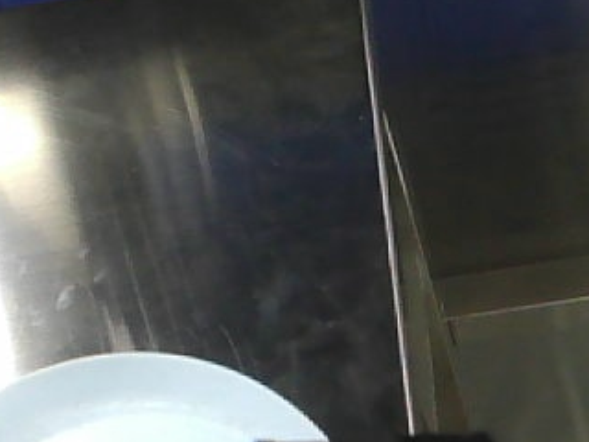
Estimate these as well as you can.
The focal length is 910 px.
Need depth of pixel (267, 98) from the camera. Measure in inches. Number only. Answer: 14.6
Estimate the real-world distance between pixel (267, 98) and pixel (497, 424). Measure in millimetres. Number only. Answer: 813
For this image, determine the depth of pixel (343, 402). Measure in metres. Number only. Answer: 0.294
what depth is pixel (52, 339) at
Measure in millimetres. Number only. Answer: 335
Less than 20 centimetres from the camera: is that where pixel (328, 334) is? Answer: No
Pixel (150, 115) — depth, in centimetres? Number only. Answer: 38.2
